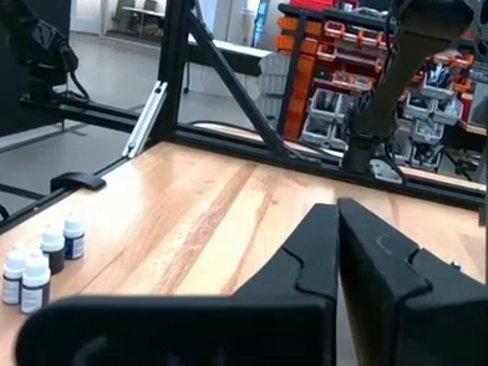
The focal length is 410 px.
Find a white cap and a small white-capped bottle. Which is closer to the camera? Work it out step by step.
White cap: pixel (52, 240), depth: about 34.1 cm
Small white-capped bottle: pixel (16, 255), depth: about 30.2 cm
Compare the depths: 30.2 < 34.1
Closer to the camera: small white-capped bottle
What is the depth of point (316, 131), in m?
2.428
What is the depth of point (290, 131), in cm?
267.2
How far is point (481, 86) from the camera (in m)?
2.210
